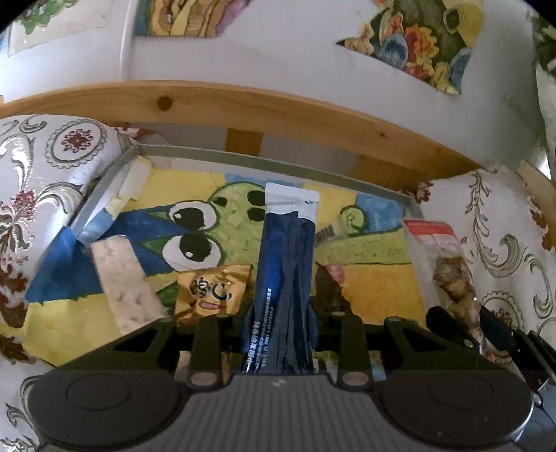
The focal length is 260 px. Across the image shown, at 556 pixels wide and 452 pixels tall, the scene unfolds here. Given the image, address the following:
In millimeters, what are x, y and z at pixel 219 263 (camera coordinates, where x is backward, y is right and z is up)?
(-223, -54, -19)

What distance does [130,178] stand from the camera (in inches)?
9.81

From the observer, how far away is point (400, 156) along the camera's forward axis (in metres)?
0.331

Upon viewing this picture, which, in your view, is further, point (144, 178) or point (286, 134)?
point (286, 134)

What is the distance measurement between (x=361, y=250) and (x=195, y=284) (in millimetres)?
172

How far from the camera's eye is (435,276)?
0.520 feet

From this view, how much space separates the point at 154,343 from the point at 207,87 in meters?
0.288

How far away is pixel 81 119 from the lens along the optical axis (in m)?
0.206

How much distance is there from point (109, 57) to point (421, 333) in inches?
18.23

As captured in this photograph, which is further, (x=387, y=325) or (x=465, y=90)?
(x=465, y=90)

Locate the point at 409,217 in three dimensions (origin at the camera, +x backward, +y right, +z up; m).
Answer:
(-0.292, 0.160, 0.030)

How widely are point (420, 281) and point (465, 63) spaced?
1.301 ft

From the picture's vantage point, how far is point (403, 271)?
0.258 meters

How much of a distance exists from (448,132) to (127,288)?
0.528m

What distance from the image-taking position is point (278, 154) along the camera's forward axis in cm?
32.4

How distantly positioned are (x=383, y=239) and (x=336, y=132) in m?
0.149

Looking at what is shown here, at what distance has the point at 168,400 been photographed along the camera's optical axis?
4.7 centimetres

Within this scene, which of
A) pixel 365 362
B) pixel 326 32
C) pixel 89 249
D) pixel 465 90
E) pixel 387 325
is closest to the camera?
pixel 365 362

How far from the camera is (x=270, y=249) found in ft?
0.518

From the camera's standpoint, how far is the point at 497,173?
0.259m

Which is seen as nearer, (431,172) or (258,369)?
(258,369)

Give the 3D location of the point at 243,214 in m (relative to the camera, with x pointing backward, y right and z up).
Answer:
(-0.263, -0.038, 0.028)

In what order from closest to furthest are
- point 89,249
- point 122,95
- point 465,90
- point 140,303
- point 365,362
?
point 365,362
point 140,303
point 89,249
point 122,95
point 465,90
